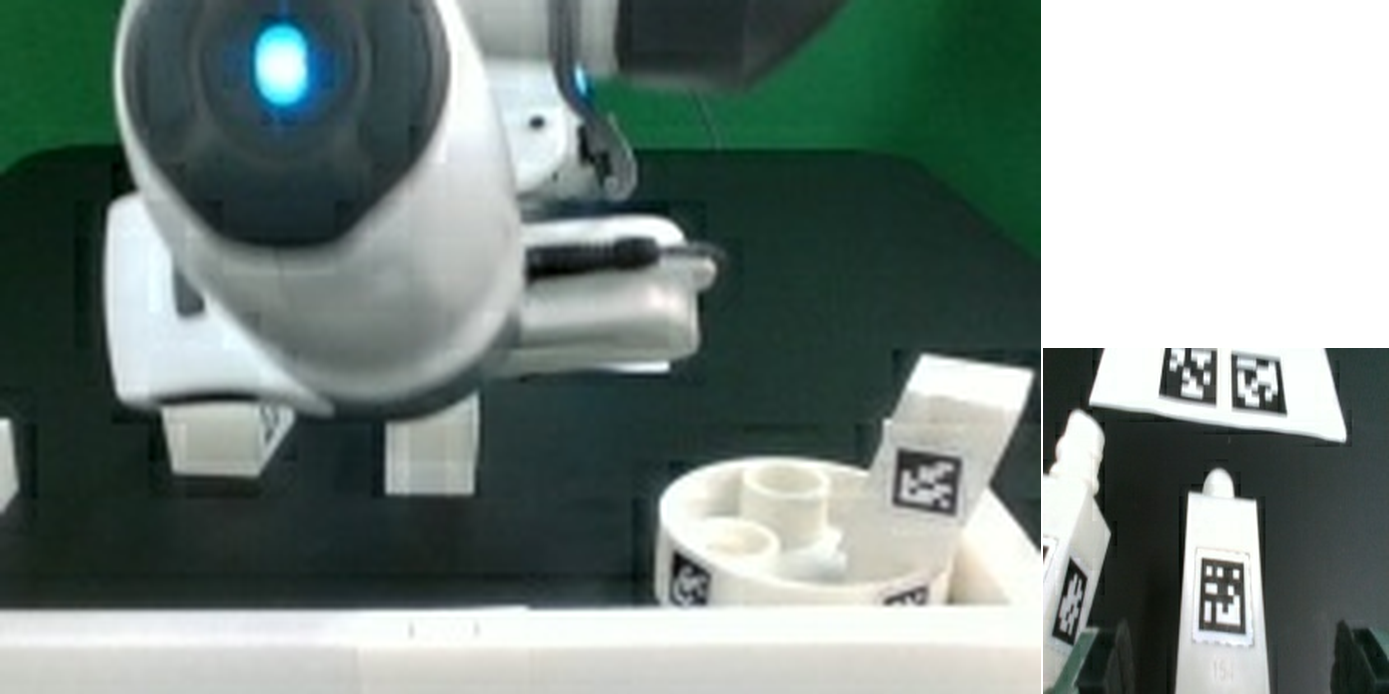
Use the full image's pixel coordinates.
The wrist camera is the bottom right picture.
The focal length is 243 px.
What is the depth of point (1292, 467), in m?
0.189
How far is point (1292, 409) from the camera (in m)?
0.216
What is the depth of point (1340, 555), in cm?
16.2
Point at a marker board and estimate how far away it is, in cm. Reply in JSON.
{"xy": [1213, 387], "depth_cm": 21.6}
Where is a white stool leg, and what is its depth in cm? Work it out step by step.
Location: (1225, 572)
Edges: (1184, 581), (1259, 581)
Apparent size = 1259 - 1184 = 75 px
Physical size ≈ 3.4 cm
Depth = focal length * physical size / apparent size = 243 * 3.4 / 75 = 11.0 cm
